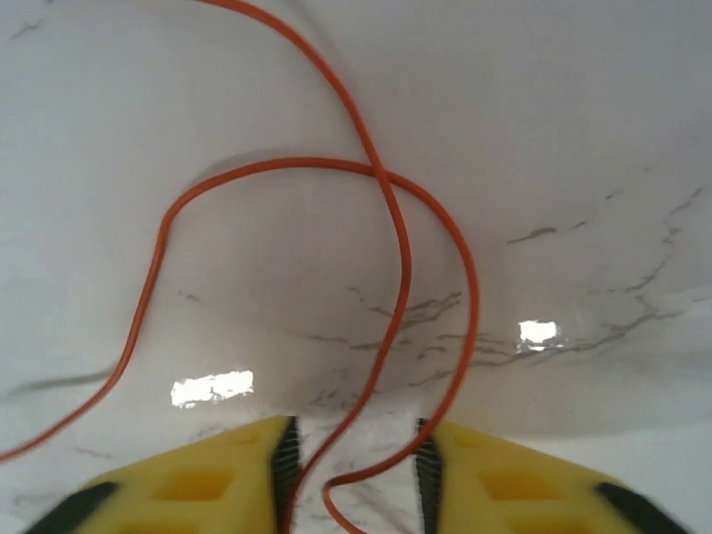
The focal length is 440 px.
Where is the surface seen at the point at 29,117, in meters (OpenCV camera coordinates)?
(-0.063, -0.029, 0.084)

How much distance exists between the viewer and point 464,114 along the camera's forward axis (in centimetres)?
7.6

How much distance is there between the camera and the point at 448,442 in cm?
7.7

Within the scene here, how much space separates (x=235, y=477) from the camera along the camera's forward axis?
6.9 centimetres

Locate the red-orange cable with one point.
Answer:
(406, 256)

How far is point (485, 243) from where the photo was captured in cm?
8.3

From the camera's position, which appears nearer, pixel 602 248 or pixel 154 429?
pixel 602 248

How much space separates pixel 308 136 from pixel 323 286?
0.029 m

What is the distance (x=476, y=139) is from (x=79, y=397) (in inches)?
4.20

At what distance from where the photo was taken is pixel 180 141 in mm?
82

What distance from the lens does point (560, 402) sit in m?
0.093

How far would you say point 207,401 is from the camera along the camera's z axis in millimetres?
101

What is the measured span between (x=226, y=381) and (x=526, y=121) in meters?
0.081

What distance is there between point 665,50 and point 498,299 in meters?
0.049

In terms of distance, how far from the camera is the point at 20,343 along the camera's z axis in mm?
101

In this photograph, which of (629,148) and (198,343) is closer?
(629,148)

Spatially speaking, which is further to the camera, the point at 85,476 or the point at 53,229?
the point at 85,476

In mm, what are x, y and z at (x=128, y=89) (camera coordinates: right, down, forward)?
(-42, -33, 80)
